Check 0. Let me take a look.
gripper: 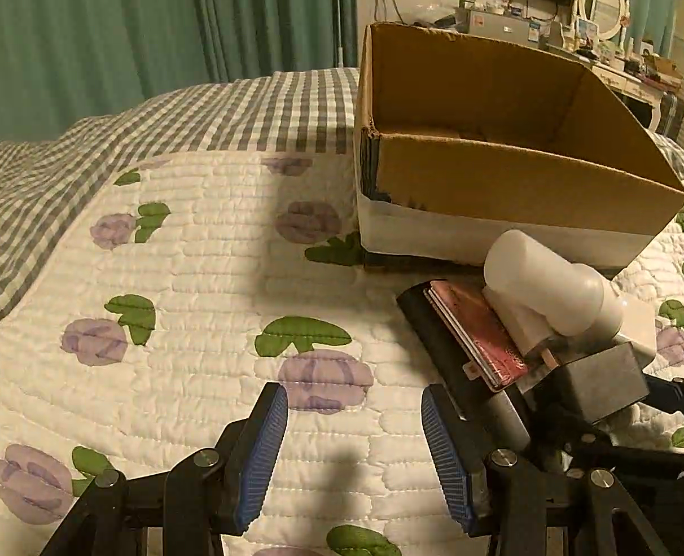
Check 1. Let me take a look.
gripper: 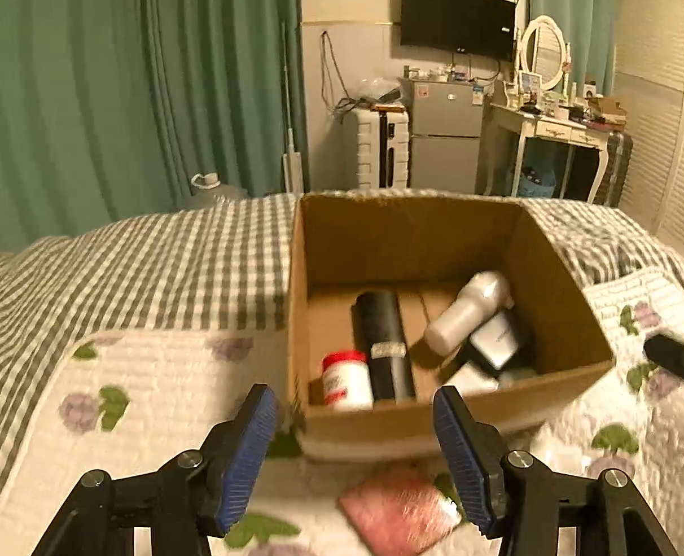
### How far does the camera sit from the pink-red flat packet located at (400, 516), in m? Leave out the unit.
0.199

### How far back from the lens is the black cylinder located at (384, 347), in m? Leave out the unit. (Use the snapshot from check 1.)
0.289

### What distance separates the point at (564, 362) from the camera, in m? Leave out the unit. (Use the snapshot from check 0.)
0.163

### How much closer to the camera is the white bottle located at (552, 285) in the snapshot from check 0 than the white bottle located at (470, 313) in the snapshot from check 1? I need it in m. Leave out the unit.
0.148

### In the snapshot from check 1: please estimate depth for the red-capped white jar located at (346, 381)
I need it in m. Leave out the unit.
0.248

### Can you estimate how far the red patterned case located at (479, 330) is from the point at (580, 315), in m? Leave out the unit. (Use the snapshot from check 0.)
0.058

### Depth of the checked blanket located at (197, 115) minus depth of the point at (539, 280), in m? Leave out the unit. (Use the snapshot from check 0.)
0.220

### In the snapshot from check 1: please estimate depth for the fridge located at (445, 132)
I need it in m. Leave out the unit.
1.666

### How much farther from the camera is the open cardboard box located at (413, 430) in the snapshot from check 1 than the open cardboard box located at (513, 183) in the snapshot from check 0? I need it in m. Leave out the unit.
0.027

